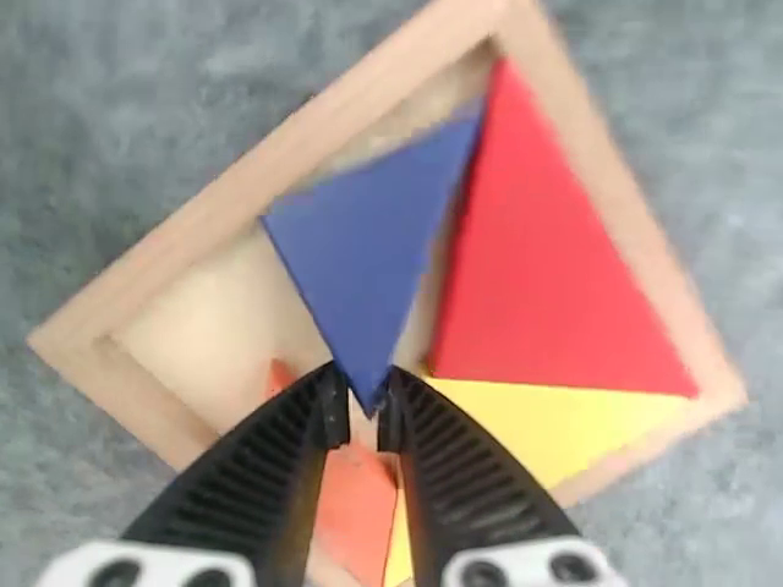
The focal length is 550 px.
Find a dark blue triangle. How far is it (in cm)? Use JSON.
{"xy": [351, 237], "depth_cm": 11.5}
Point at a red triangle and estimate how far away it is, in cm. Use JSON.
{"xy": [545, 306], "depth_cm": 12.9}
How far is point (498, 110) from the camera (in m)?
0.110
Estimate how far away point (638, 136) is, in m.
0.122
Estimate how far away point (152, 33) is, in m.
0.104
